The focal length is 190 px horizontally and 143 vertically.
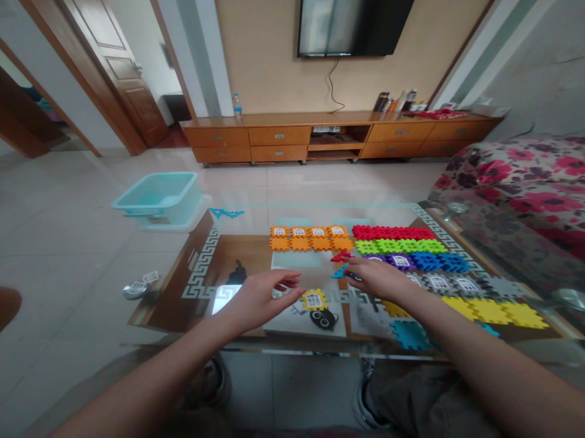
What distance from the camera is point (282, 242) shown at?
0.52m

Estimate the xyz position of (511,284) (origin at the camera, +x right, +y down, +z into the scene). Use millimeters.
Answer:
(456, 182, 455)

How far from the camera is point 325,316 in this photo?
536mm

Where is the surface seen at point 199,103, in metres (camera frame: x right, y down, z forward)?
(-0.813, -1.331, 1.552)

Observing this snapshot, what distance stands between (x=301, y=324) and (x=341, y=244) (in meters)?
0.33

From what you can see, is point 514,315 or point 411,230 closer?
point 514,315

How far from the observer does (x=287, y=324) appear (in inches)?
21.57

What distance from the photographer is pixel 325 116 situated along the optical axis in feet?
5.90

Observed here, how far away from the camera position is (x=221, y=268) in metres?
0.79

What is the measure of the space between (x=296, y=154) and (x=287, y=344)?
175.1 centimetres

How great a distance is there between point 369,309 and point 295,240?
44.9 centimetres

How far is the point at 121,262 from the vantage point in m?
0.99

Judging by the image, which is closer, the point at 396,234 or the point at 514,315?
the point at 514,315

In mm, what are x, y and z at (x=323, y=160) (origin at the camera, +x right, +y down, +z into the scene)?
(297, -758, 1904)

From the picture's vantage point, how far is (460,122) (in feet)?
5.17

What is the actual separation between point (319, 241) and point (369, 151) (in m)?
1.64

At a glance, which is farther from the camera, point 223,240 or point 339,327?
point 223,240

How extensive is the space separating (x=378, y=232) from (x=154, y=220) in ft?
2.11

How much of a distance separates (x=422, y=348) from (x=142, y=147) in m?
3.04

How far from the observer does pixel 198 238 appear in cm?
70.2

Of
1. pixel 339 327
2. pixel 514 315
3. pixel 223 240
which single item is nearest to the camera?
pixel 514 315

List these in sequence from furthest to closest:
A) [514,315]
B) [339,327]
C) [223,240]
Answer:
[223,240] → [339,327] → [514,315]

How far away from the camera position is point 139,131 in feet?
6.41
